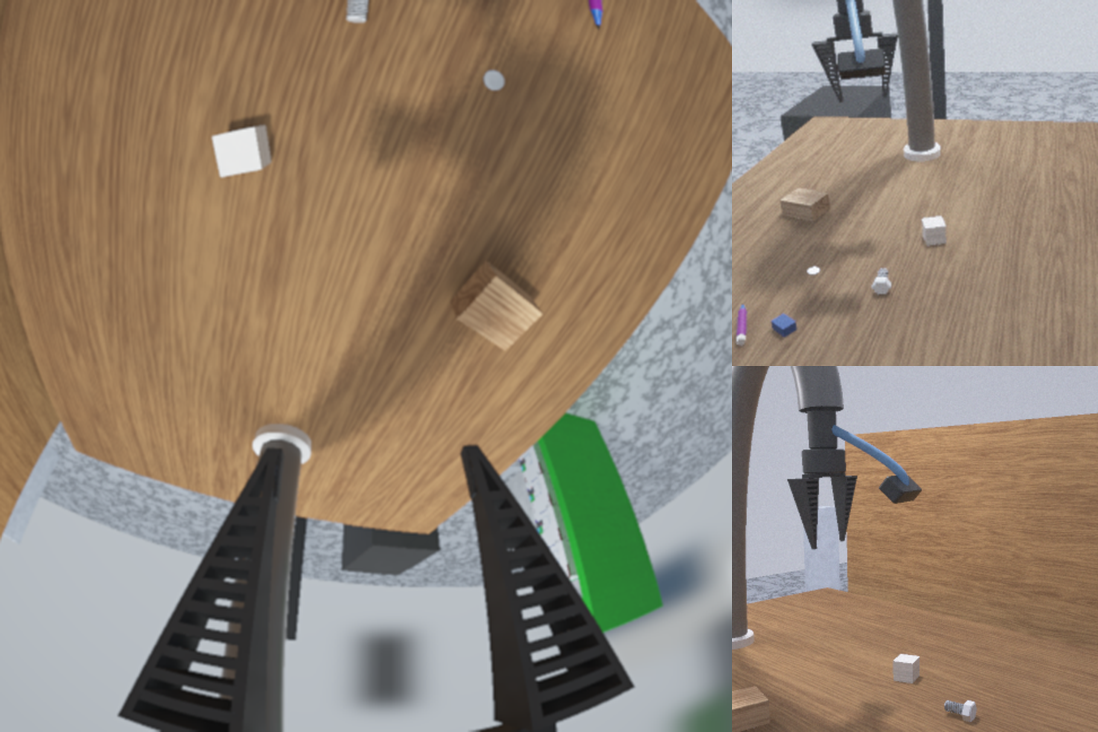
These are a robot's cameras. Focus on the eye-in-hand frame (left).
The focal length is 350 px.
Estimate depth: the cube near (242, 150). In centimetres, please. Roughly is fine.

23 centimetres

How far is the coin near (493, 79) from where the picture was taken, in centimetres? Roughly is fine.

22 centimetres

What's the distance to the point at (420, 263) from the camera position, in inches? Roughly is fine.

13 inches

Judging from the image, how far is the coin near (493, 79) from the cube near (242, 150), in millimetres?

218 millimetres

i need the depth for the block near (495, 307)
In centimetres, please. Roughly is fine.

33 centimetres

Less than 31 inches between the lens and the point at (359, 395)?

yes

